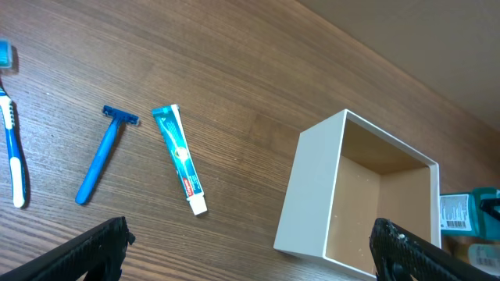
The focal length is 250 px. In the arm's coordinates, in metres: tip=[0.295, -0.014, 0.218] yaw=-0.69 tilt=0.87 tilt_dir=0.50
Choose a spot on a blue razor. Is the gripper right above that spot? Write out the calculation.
Blue razor: at (120, 116)
Where the gripper would land: (170, 228)
Offset right in the image ≈ -0.072 m
Offset up in the image ≈ 0.125 m
Image right, in the arm's axes = (cos(yaw), sin(yaw)) = (cos(-0.69), sin(-0.69)) = (0.771, -0.637)
Image up, in the arm's axes = (-sin(yaw), cos(yaw)) = (0.637, 0.771)
Move = offset right * image right + offset up * image up = -0.072 * (0.771, -0.637) + 0.125 * (0.637, 0.771) = (0.024, 0.142) m
Goal = tip + move = (0.295, -0.014) + (0.024, 0.142) = (0.319, 0.128) m
Distance to move = sqrt(0.024^2 + 0.142^2) = 0.144 m
Lined up (within 0.02 m)? 0.144 >= 0.02, so no
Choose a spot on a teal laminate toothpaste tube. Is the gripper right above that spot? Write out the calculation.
Teal laminate toothpaste tube: at (166, 114)
Where the gripper would land: (170, 228)
Offset right in the image ≈ -0.021 m
Offset up in the image ≈ 0.138 m
Image right, in the arm's axes = (cos(yaw), sin(yaw)) = (cos(-0.69), sin(-0.69)) = (0.771, -0.637)
Image up, in the arm's axes = (-sin(yaw), cos(yaw)) = (0.637, 0.771)
Move = offset right * image right + offset up * image up = -0.021 * (0.771, -0.637) + 0.138 * (0.637, 0.771) = (0.072, 0.120) m
Goal = tip + move = (0.295, -0.014) + (0.072, 0.120) = (0.367, 0.106) m
Distance to move = sqrt(0.072^2 + 0.120^2) = 0.140 m
Lined up (within 0.02 m)? 0.140 >= 0.02, so no
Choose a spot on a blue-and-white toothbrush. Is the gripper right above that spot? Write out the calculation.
Blue-and-white toothbrush: at (16, 161)
Where the gripper would land: (170, 228)
Offset right in the image ≈ -0.155 m
Offset up in the image ≈ 0.062 m
Image right, in the arm's axes = (cos(yaw), sin(yaw)) = (cos(-0.69), sin(-0.69)) = (0.771, -0.637)
Image up, in the arm's axes = (-sin(yaw), cos(yaw)) = (0.637, 0.771)
Move = offset right * image right + offset up * image up = -0.155 * (0.771, -0.637) + 0.062 * (0.637, 0.771) = (-0.080, 0.147) m
Goal = tip + move = (0.295, -0.014) + (-0.080, 0.147) = (0.215, 0.133) m
Distance to move = sqrt((-0.080)^2 + 0.147^2) = 0.167 m
Lined up (within 0.02 m)? 0.167 >= 0.02, so no
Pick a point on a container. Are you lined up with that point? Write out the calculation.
Container: at (363, 179)
Where the gripper would land: (170, 228)
Offset right in the image ≈ 0.319 m
Offset up in the image ≈ 0.083 m
Image right, in the arm's axes = (cos(yaw), sin(yaw)) = (cos(-0.69), sin(-0.69)) = (0.771, -0.637)
Image up, in the arm's axes = (-sin(yaw), cos(yaw)) = (0.637, 0.771)
Move = offset right * image right + offset up * image up = 0.319 * (0.771, -0.637) + 0.083 * (0.637, 0.771) = (0.299, -0.139) m
Goal = tip + move = (0.295, -0.014) + (0.299, -0.139) = (0.594, -0.153) m
Distance to move = sqrt(0.299^2 + (-0.139)^2) = 0.330 m
Lined up (within 0.02 m)? 0.330 >= 0.02, so no
